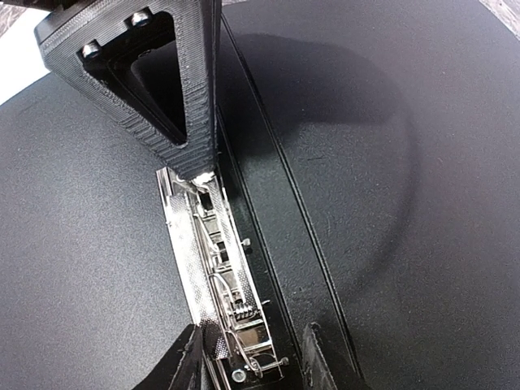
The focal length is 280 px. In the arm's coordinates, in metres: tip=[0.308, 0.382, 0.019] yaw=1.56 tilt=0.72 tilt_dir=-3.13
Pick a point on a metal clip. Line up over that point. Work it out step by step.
Metal clip: at (223, 300)
Spot straight below the gripper: (253, 334)
Gap right in the image ≈ -0.011 m
Gap up in the image ≈ 0.014 m
Image right, in the arm's axes = (cos(yaw), sin(yaw)) = (cos(1.56), sin(1.56)) = (0.011, 1.000)
Image up, in the arm's axes = (-sin(yaw), cos(yaw)) = (-1.000, 0.011)
Move = gap right · image right + gap up · image up = -0.011 · (0.011, 1.000) + 0.014 · (-1.000, 0.011) = (-0.014, -0.011) m
Target = tip + move = (0.308, 0.382) + (-0.014, -0.011) = (0.294, 0.371) m
Length of the move = √((-0.014)² + (-0.011)²) = 0.018 m
Lined up before moving (within 0.02 m)? 0.018 < 0.02, so yes
